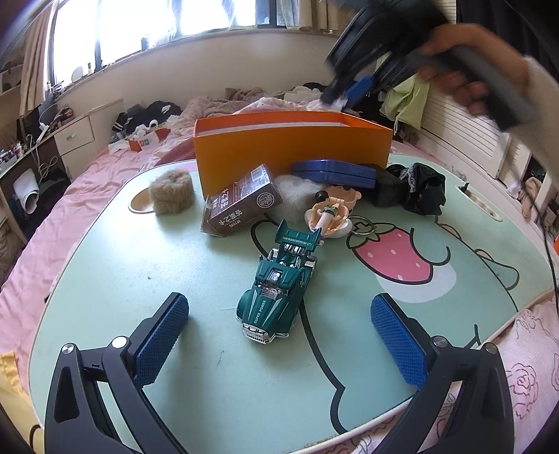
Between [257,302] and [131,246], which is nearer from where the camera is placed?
[257,302]

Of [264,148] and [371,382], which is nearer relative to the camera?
[371,382]

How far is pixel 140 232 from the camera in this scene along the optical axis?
168 millimetres

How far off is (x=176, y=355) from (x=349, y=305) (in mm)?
99

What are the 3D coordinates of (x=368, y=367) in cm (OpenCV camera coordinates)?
(4.4, 6.9, 8.4)

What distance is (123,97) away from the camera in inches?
40.40

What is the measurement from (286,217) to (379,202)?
99mm

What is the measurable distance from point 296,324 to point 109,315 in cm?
12.0

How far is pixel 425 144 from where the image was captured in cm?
92.1

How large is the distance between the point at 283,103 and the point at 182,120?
2.000 ft

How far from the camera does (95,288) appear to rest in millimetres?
115

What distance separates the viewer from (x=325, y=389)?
0.251 feet

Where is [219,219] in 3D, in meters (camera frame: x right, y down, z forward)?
(-0.044, -0.006, 0.154)

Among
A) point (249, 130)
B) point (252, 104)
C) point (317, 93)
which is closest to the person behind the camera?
point (249, 130)

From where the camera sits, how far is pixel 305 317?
0.362 ft

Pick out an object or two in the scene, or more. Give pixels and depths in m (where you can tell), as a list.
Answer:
- brown furry ring [172,191]
- green toy car [278,290]: 0.099 m
- blue case [336,172]: 0.170 m
- mint green table [174,279]: 0.129 m
- brown carton [241,205]: 0.152 m
- orange box [294,153]: 0.210 m

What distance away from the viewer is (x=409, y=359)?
0.199 ft

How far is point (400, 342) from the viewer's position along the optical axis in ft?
0.23
